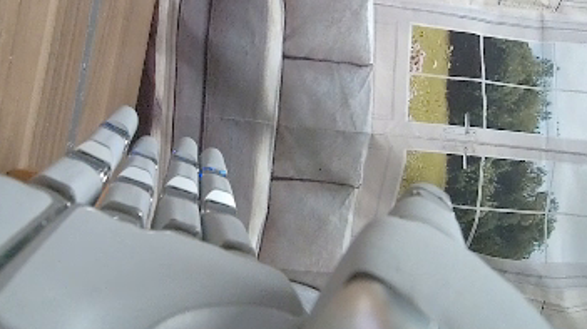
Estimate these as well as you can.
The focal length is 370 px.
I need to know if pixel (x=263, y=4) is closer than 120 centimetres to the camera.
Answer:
yes
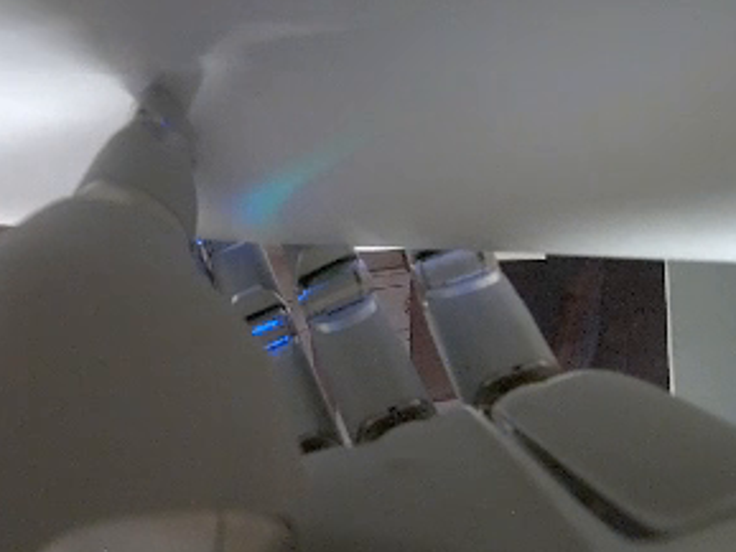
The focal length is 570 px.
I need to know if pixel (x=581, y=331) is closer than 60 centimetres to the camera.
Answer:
no
